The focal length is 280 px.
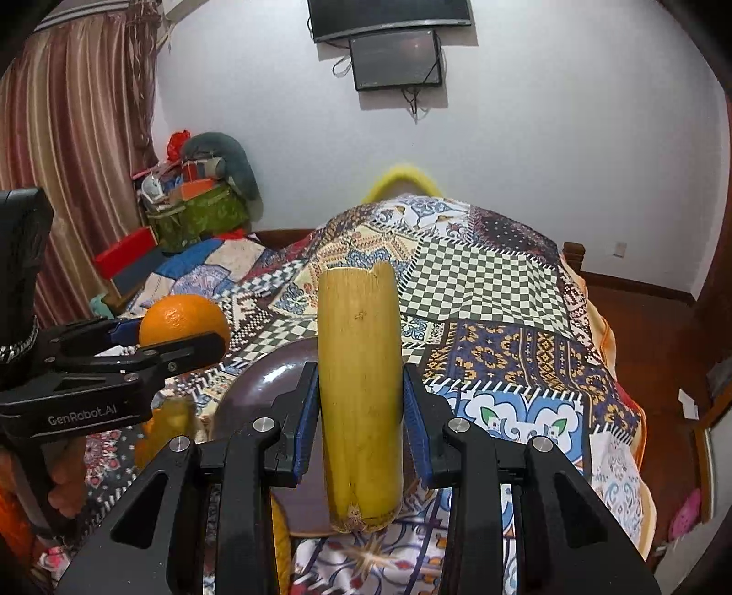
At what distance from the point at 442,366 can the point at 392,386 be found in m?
0.185

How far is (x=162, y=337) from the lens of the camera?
5.23 inches

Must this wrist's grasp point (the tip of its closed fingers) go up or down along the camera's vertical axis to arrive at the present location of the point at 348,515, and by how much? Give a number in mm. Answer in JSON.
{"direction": "down", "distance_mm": 44}

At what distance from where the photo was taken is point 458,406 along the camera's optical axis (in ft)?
0.734

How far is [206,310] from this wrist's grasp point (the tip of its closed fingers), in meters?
0.100

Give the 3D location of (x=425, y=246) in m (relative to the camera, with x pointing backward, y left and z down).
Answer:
(-0.481, -0.120, -0.101)

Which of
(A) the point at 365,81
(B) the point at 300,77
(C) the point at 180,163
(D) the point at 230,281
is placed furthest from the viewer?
(C) the point at 180,163

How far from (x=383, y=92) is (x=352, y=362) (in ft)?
4.500

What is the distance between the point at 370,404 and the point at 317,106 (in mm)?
1496

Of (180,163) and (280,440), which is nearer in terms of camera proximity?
(280,440)

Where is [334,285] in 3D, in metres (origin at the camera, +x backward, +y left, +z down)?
(-0.110, 0.009, -0.007)

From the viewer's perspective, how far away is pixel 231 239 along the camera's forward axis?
1.014 metres

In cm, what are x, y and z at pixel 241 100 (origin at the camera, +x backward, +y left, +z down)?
(-121.5, 66.4, -116.9)

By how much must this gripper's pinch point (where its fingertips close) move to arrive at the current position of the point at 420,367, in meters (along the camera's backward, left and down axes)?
(-0.154, -0.064, 0.029)

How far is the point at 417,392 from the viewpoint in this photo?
0.317 ft

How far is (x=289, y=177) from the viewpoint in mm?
1458

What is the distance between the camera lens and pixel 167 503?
43 mm

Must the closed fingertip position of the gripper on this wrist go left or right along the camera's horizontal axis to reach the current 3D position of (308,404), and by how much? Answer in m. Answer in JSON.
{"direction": "left", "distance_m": 0.018}

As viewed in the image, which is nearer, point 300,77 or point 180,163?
point 300,77

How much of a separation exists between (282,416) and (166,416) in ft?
0.603

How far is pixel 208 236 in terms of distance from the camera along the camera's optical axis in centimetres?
108.5

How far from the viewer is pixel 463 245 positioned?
0.476m

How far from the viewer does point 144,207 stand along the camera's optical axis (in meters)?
1.402

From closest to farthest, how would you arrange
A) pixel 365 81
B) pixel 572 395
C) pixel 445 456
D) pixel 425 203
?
pixel 445 456
pixel 572 395
pixel 425 203
pixel 365 81

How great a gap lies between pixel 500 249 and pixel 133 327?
53.0 centimetres

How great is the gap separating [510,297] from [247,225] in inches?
66.67

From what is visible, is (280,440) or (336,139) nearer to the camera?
(280,440)
